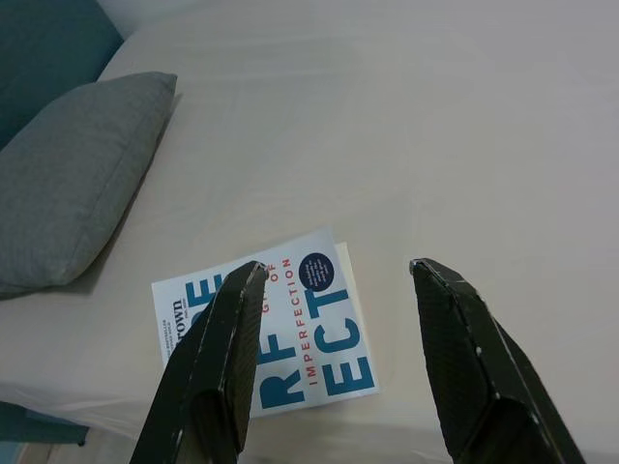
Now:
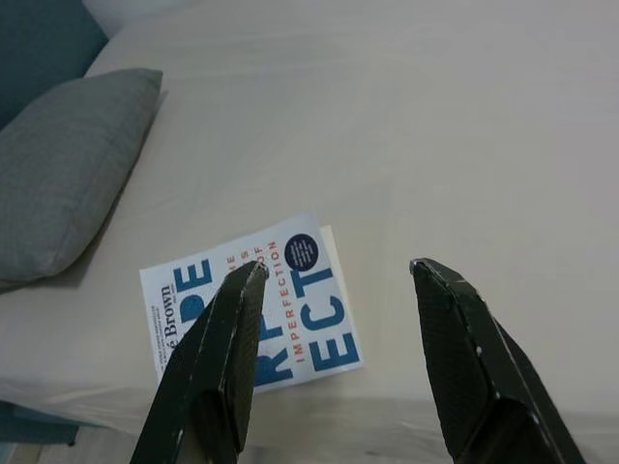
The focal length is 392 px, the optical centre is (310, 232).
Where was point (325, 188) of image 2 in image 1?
[340, 201]
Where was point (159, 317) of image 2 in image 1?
[170, 332]
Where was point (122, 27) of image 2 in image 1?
[137, 28]
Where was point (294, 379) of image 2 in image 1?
[306, 402]
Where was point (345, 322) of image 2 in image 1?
[360, 346]
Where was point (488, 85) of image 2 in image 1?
[511, 97]
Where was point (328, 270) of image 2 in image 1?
[343, 291]
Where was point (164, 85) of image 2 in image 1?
[179, 88]
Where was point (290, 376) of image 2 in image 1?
[302, 399]
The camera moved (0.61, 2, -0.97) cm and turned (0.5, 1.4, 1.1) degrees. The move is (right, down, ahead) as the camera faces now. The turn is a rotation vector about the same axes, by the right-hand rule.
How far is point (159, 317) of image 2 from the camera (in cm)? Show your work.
In image 1: (170, 332)
Lens distortion: small
Corrected for the turn = (170, 332) rotated by (-0.5, -1.4, -1.1) degrees = (161, 339)
Disparity in y = 339 - 317 = 22 px
Pixels from centre = 339 - 232 = 107 px
Depth = (focal length * move down - pixels from centre * move ahead) / disparity = (392 * 2 - 107 * (-0.97)) / 22 = (784 - (-103.79)) / 22 = 887.79 / 22 = 40.4 cm
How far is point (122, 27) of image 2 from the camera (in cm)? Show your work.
In image 1: (137, 28)
Lens distortion: small
Corrected for the turn = (137, 28) rotated by (-0.5, -1.4, -1.1) degrees = (122, 34)
Disparity in y = 34 - 27 = 7 px, too small to triangulate
Depth ≈ 91.7 cm
